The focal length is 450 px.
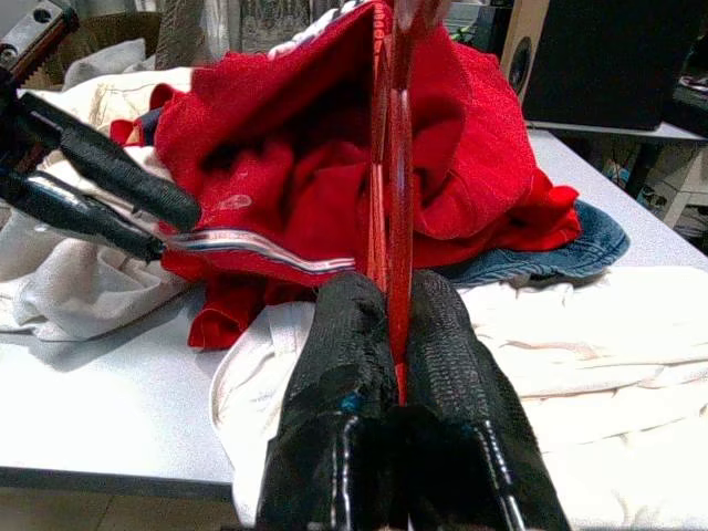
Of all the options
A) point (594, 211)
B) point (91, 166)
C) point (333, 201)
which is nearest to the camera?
point (91, 166)

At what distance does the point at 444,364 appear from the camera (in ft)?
0.206

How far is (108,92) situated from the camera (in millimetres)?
490

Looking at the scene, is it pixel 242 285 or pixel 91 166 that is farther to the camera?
pixel 242 285

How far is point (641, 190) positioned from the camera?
102.1 cm

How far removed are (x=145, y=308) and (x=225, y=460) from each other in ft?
0.440

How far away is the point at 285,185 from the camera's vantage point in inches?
10.33

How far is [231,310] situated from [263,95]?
0.132m

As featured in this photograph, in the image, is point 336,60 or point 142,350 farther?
point 142,350

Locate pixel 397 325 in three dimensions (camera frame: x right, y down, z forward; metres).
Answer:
(0.007, 0.010, 0.070)

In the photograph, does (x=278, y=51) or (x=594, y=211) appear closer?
(x=278, y=51)

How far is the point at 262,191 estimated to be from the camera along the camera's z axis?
0.250m

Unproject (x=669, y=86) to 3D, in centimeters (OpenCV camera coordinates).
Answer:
(59.7, -33.2, 84.4)

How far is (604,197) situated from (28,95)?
561mm

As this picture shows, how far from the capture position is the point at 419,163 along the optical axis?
0.772ft

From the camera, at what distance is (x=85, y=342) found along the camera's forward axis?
0.944 ft

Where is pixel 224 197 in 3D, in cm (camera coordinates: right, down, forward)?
(-7.3, -3.6, 24.9)

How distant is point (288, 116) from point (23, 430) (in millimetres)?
222

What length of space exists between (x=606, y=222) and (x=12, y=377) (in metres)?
0.409

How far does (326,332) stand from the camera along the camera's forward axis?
69mm

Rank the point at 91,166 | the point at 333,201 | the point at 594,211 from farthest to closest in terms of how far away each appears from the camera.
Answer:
1. the point at 594,211
2. the point at 333,201
3. the point at 91,166

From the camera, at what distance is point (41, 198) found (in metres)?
0.197

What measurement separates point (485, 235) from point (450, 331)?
9.08 inches
